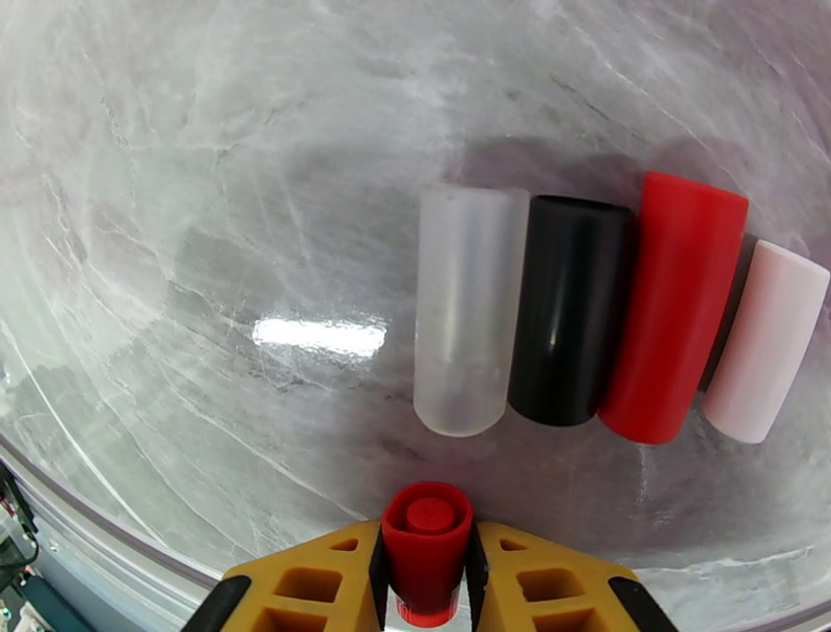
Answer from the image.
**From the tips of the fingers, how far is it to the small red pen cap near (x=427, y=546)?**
Around 0.016 m, I'd say.

